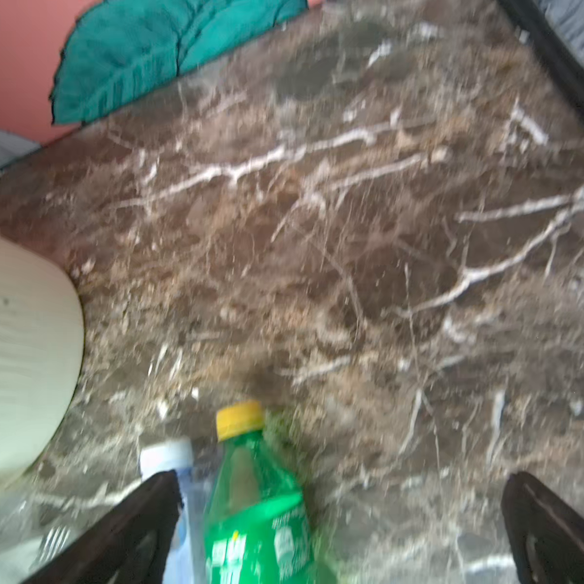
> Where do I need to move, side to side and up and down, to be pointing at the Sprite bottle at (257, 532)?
Jog 0.046 m to the left and 0.099 m down.
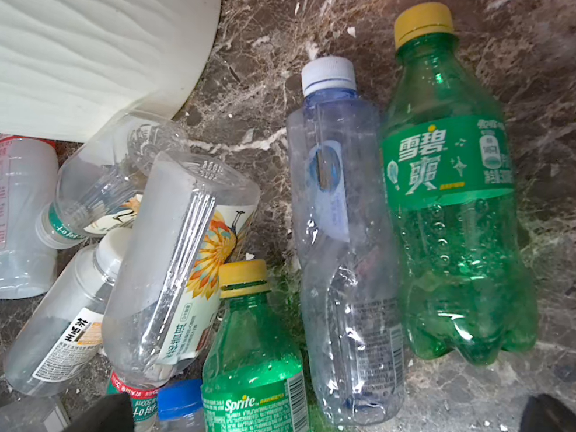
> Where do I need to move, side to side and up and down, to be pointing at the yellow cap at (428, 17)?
Jog 0.051 m to the right and 0.072 m up.
